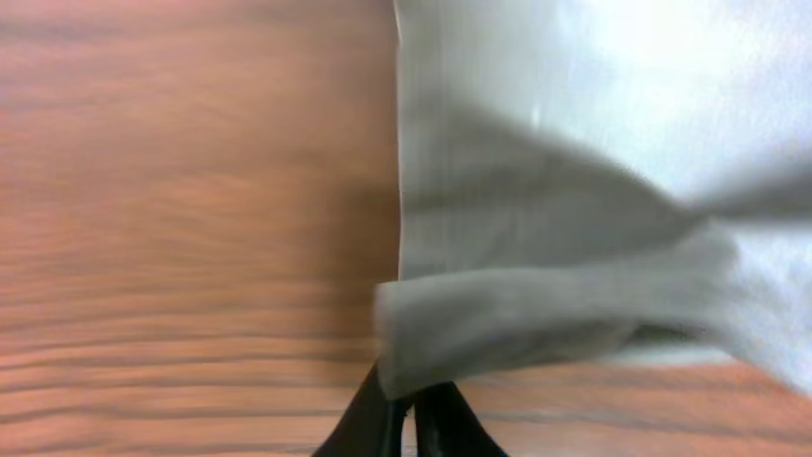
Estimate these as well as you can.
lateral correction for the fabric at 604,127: right
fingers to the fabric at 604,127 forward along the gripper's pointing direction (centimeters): 8.3
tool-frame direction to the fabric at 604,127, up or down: up
